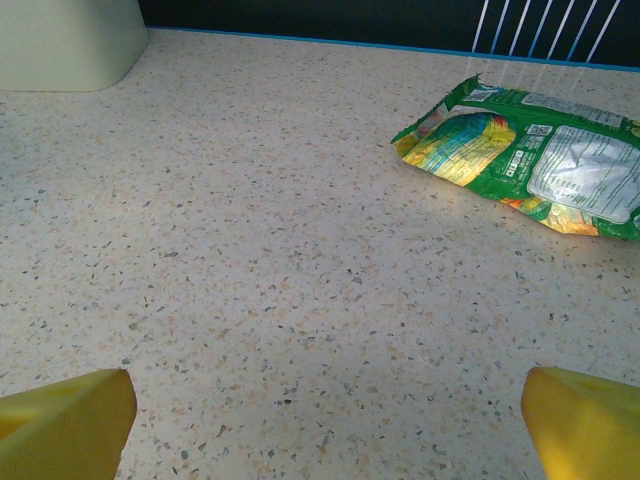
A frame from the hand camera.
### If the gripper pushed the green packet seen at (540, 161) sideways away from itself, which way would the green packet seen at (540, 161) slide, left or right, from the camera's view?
right

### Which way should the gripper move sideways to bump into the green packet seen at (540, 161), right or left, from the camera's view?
right

